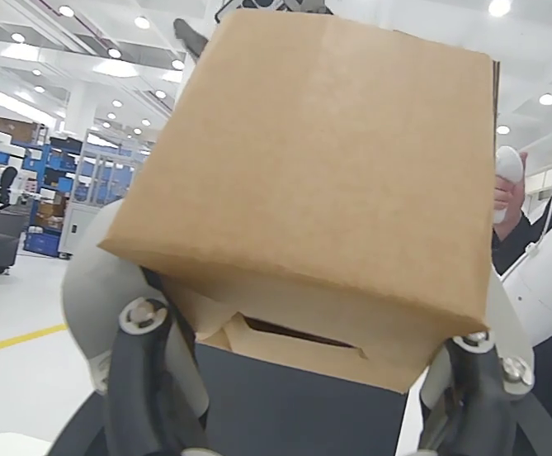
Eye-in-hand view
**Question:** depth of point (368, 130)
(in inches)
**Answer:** Estimated at 3.8 in.

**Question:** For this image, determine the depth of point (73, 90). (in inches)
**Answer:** Its depth is about 250.4 in.

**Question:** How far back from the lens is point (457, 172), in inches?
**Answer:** Around 3.6 in.

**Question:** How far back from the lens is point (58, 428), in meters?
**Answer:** Estimated at 1.865 m.

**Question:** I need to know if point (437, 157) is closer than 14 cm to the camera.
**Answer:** Yes.

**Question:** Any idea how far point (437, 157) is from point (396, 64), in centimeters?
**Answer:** About 3.1 cm.

